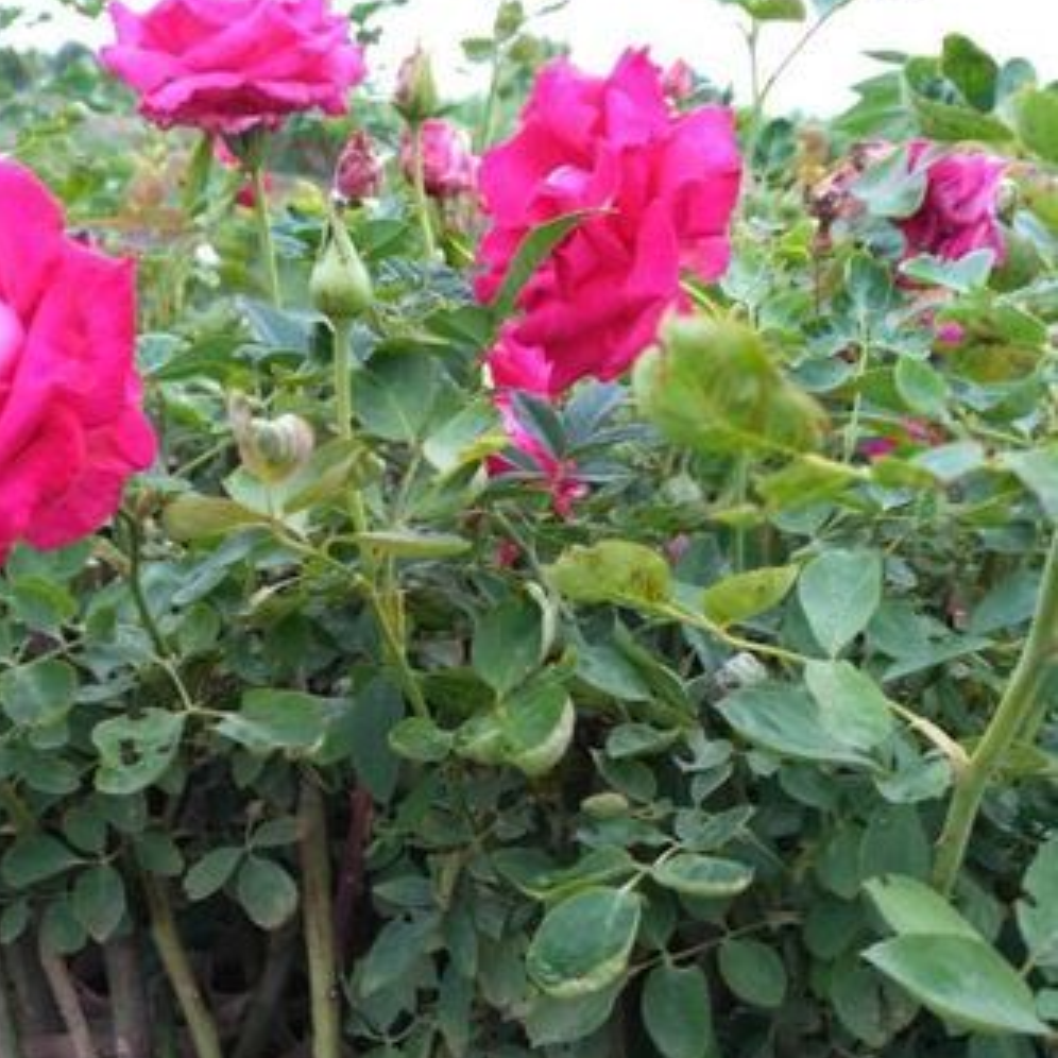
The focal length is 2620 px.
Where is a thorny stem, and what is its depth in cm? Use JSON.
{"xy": [320, 948], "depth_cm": 106.7}
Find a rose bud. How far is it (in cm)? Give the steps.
Location: (339, 275)
Endpoints: (336, 215), (345, 320)
Span in the image = √((345 - 336)² + (320 - 215)²) = 105 px
Actual span ≈ 3.4 cm
Distance = focal length · actual span / span in the image = 2620 · 3.4 / 105 = 84.8 cm
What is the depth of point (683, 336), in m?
0.730
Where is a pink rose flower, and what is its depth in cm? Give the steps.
Location: (610, 246)
Endpoints: (546, 393), (658, 68)
Span in the image = √((658 - 546)² + (393 - 68)²) = 344 px
Actual span ≈ 12.0 cm
Distance = focal length · actual span / span in the image = 2620 · 12.0 / 344 = 91.4 cm
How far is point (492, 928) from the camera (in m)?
0.976
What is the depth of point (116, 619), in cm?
100.5
